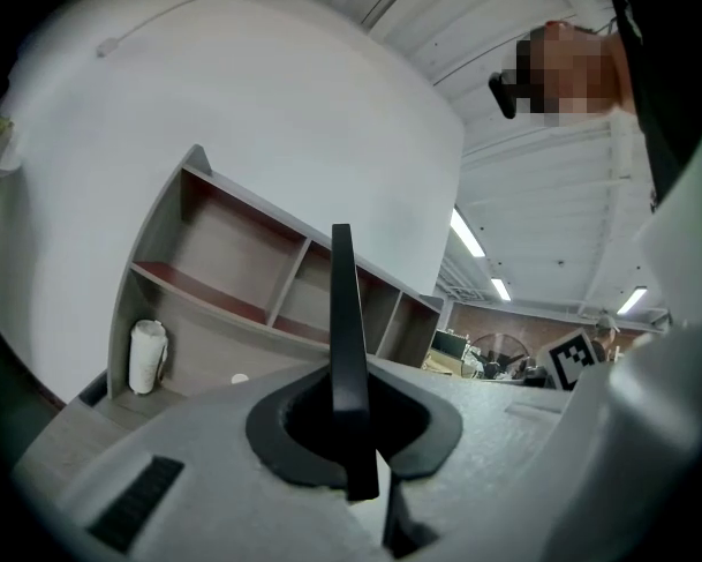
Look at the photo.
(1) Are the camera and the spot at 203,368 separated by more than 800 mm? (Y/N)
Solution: N
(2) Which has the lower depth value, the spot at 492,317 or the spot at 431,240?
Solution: the spot at 431,240
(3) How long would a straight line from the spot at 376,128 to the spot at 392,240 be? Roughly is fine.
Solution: 489 mm
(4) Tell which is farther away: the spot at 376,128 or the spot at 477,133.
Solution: the spot at 477,133
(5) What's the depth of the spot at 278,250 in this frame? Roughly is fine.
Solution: 448 mm
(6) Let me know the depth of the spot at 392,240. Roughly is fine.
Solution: 660 mm
